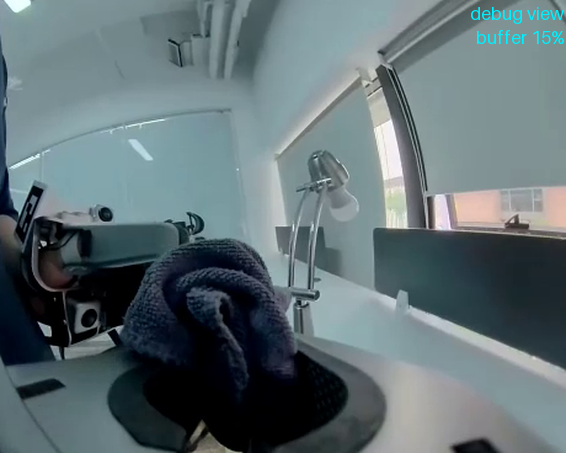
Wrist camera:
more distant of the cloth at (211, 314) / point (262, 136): point (262, 136)
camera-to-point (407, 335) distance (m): 0.4
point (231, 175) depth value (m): 1.8
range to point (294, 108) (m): 1.2
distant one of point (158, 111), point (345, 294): point (158, 111)
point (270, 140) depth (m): 1.7
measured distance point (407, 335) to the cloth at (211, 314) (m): 0.6
